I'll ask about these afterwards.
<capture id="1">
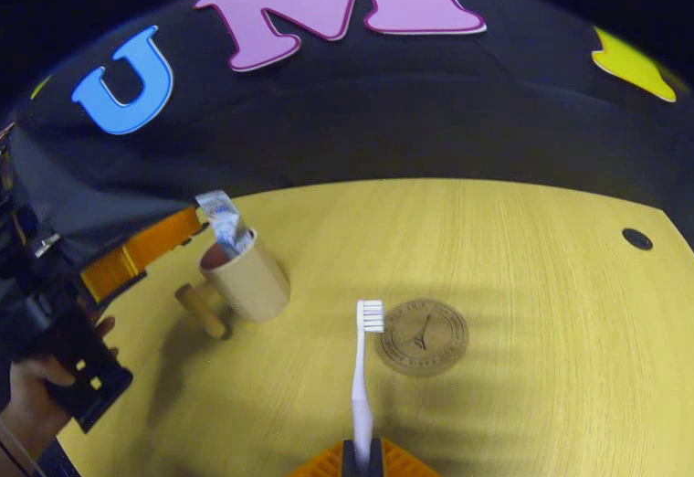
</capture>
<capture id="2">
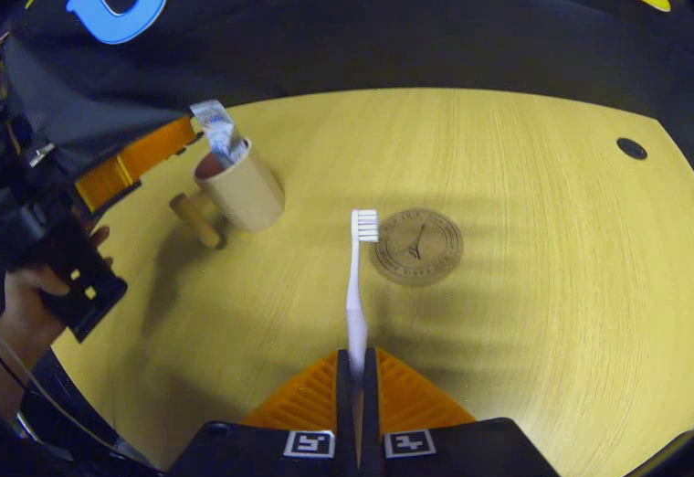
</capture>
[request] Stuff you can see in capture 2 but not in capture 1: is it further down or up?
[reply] Down.
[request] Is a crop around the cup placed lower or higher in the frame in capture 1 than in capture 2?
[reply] Lower.
